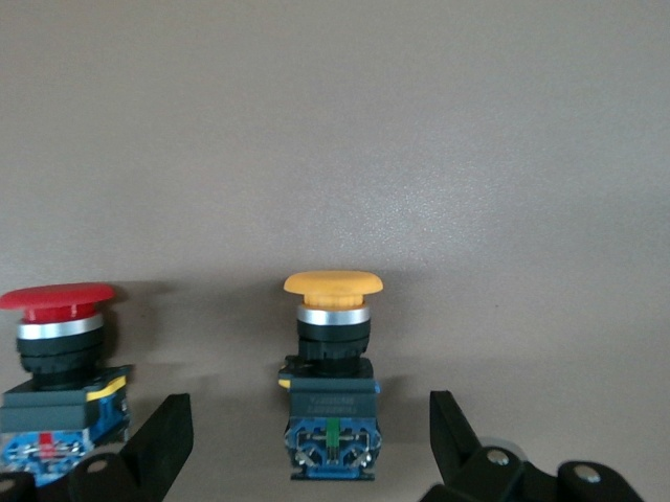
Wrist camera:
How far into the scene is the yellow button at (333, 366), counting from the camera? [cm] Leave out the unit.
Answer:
16.2
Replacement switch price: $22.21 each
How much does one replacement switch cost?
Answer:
$22.21
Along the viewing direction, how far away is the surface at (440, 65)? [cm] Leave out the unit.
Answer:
18.3
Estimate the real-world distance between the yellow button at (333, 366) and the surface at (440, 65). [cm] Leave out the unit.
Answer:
14.1
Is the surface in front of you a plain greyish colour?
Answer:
Yes, the surface is plain and greyish.
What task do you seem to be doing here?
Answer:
You seem to be reaching to pick up one of the push-button switches.
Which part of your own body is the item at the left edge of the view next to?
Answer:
It is next to the left finger of your gripper.
